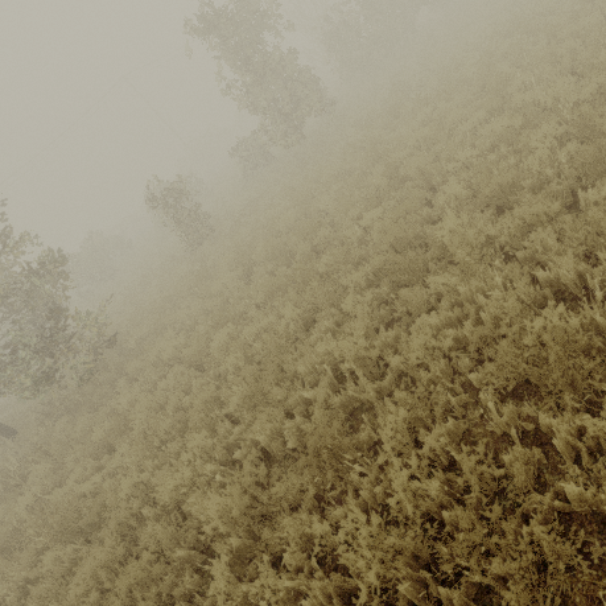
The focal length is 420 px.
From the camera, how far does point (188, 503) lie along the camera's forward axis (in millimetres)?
6367

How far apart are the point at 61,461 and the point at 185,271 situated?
7098 millimetres

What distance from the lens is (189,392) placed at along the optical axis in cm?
916

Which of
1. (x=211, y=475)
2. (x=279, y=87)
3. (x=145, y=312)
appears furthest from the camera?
(x=279, y=87)

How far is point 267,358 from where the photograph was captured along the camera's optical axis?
23.5 feet

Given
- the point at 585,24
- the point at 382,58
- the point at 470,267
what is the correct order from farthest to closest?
the point at 382,58 > the point at 585,24 > the point at 470,267

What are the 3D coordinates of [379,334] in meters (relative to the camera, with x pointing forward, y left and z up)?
(5.80, -1.07, -0.41)

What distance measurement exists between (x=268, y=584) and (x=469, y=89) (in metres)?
12.0

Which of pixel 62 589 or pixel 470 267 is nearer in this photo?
pixel 470 267

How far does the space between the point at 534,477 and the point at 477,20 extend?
18646mm

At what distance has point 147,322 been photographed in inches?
538

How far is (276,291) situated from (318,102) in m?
9.67

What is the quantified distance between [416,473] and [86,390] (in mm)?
10117

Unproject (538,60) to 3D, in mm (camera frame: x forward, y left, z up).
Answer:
(8539, -5312, 5505)

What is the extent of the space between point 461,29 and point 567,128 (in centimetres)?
1304

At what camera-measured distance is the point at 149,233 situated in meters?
31.7

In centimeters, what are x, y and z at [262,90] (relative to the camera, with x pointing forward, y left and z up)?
(1643, 160, 854)

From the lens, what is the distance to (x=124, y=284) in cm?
2148

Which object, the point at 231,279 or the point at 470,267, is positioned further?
the point at 231,279

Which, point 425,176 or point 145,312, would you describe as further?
point 145,312

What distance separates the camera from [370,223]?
8.15 meters

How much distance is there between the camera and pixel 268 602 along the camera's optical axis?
4078 mm

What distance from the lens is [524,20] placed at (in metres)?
10.3
